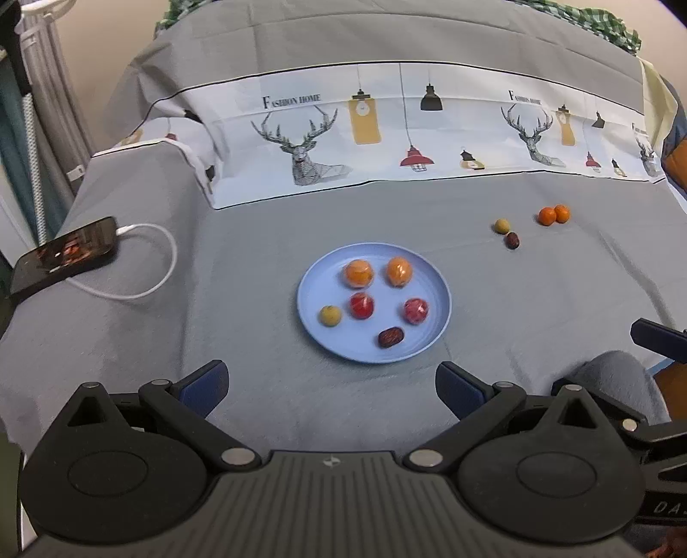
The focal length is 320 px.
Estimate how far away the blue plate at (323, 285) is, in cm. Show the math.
Real size ≈ 19.8 cm
Edges: (296, 303), (451, 303)
Size in pixels = 451 − 296 = 155 px
Distance from the camera = focal length × real size / size in pixels = 320 × 19.8 / 155 = 40.9 cm
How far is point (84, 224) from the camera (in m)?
0.309
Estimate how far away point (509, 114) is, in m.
0.647
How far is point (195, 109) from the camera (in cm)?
55.6
